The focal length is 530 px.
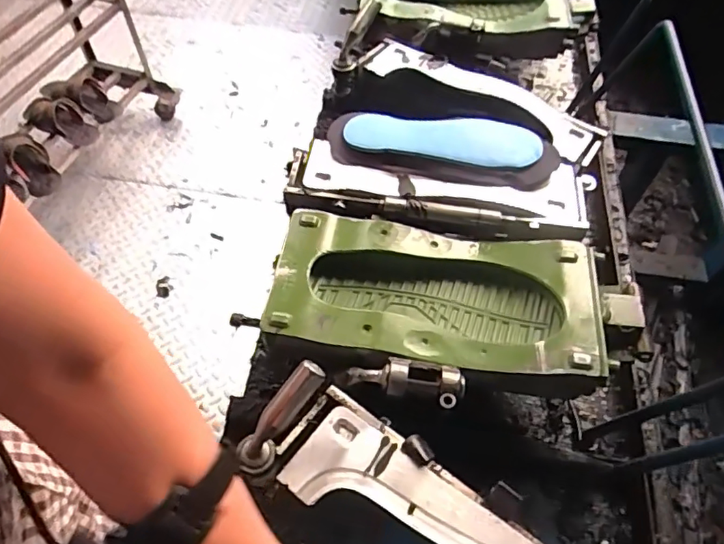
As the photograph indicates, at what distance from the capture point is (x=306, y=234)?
0.615m

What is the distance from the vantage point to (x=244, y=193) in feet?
5.769

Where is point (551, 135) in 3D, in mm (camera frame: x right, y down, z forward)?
(261, -188, 736)

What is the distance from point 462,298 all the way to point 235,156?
4.680ft

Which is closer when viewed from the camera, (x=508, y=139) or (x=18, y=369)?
(x=18, y=369)

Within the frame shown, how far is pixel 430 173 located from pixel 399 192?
4.5 centimetres

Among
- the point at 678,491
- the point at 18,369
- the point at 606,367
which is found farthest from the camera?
the point at 678,491

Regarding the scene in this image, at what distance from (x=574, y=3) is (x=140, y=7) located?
2059 mm

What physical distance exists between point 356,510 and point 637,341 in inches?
13.92

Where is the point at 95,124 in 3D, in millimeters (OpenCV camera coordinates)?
(-835, -461, 1675)

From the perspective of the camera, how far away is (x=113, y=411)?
0.991ft

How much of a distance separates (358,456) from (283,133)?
5.235 ft

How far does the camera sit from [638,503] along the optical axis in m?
0.609

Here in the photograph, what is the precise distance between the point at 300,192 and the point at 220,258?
1.001m

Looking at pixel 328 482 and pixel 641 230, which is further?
pixel 641 230

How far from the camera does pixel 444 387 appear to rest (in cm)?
50.2

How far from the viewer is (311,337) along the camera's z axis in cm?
54.8

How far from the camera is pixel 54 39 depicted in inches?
70.18

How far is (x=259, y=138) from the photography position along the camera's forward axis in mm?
1918

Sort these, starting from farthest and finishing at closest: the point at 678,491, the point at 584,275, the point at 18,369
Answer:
the point at 678,491
the point at 584,275
the point at 18,369

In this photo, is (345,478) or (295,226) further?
(295,226)

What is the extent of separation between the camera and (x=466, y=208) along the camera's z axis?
636mm

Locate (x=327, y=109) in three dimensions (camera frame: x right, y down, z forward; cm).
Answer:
(-6.3, -29.7, 97.5)
